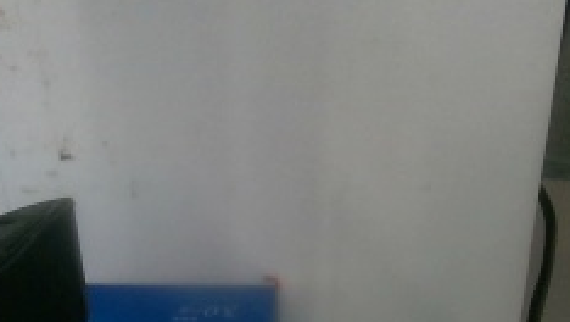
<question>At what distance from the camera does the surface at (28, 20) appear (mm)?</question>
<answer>The camera is 272 mm from the surface at (28, 20).</answer>
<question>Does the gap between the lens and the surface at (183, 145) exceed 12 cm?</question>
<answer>Yes.</answer>
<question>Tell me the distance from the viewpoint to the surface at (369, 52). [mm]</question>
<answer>About 267 mm.</answer>
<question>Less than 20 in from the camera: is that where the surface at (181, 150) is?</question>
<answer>Yes.</answer>
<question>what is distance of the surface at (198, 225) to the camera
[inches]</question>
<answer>It's roughly 11.8 in from the lens.</answer>
